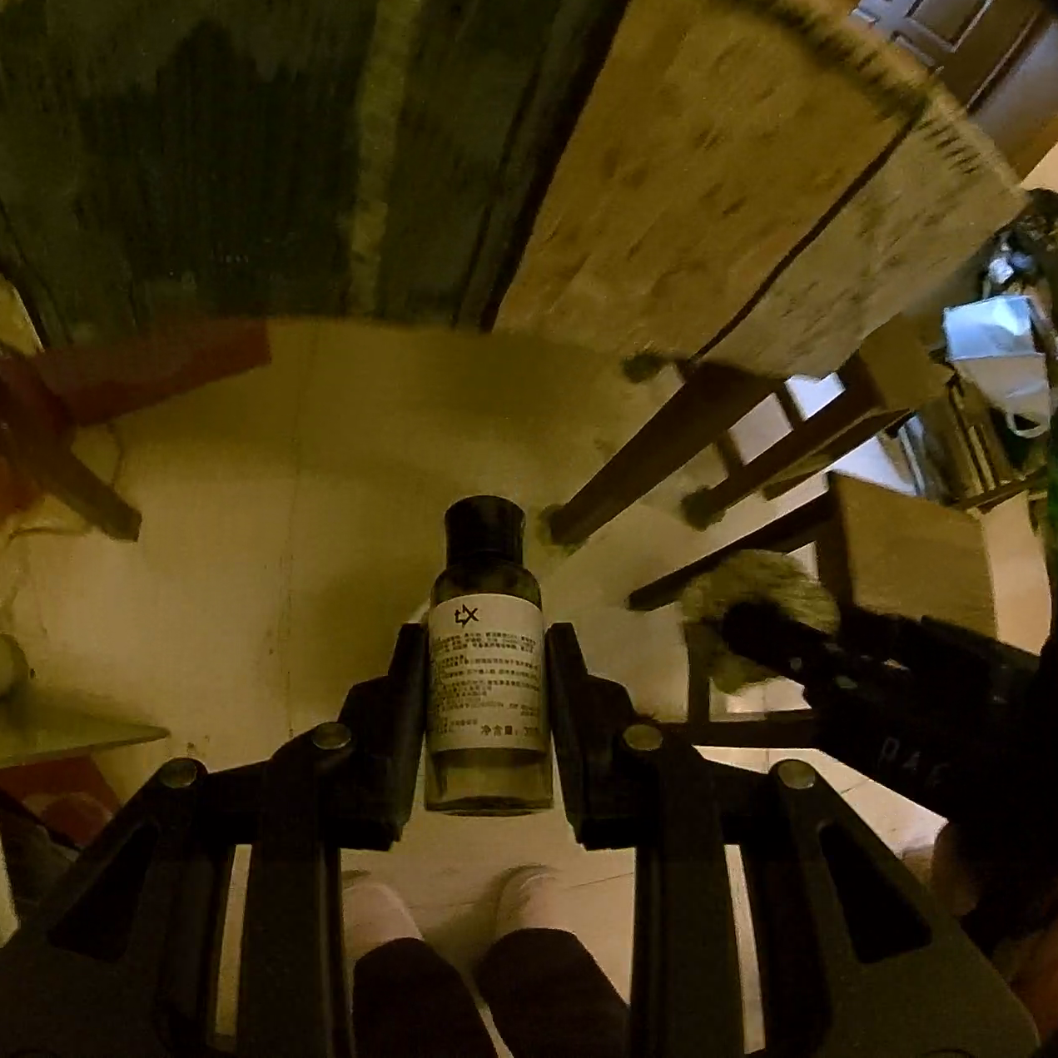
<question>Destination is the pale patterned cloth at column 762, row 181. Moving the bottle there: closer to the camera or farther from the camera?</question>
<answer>Farther.</answer>
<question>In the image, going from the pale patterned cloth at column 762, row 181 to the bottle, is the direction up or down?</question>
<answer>Down.</answer>
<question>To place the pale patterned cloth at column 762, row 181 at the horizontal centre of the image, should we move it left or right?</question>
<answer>Left.</answer>
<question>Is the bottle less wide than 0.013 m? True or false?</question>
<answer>False.</answer>
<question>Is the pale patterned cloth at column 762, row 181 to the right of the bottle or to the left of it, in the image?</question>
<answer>Right.</answer>
